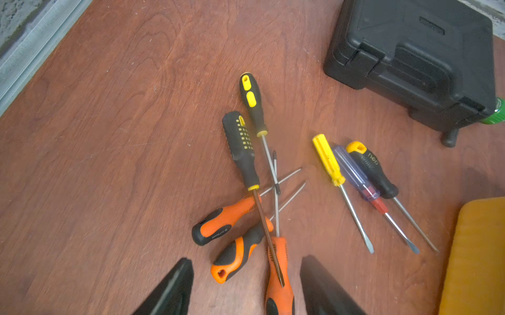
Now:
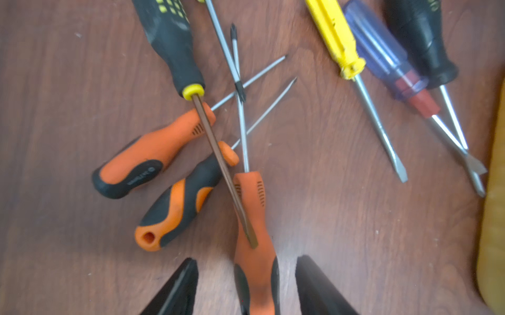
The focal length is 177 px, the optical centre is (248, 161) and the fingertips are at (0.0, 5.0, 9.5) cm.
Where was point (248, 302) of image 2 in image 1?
out of view
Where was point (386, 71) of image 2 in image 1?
[357, 184]
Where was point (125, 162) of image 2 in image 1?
[215, 224]
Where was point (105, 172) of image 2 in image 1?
[203, 229]
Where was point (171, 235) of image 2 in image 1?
[233, 273]
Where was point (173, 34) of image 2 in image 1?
[248, 159]
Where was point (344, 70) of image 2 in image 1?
[334, 181]
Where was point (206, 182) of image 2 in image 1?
[255, 241]
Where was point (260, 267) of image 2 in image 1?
[286, 301]
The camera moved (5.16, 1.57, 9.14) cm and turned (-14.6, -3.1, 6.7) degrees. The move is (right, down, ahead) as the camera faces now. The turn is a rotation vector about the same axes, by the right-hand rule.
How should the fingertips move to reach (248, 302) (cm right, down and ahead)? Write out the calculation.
Match in image 1: out of view, so can't triangulate
Depth ≈ 10.6 cm
Right of the camera ≈ 0.0 cm
Down from the camera ≈ 7.9 cm
Offset = (right, down, depth) - fingertips = (0.0, 7.9, 10.6) - (0.0, 5.0, 9.5) = (0.0, 2.9, 1.1) cm
Would the fingertips close on that exact spot? no
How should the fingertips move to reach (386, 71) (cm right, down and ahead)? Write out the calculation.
Match in image 1: (357, 184)
Lens distortion: small, but non-square pixels can throw off triangulation
Depth ≈ 13.5 cm
Right of the camera ≈ 10.5 cm
Down from the camera ≈ -6.4 cm
Offset = (right, down, depth) - fingertips = (10.5, -6.4, 13.5) - (0.0, 5.0, 9.5) = (10.5, -11.4, 4.0) cm
Would the fingertips close on that exact spot? no
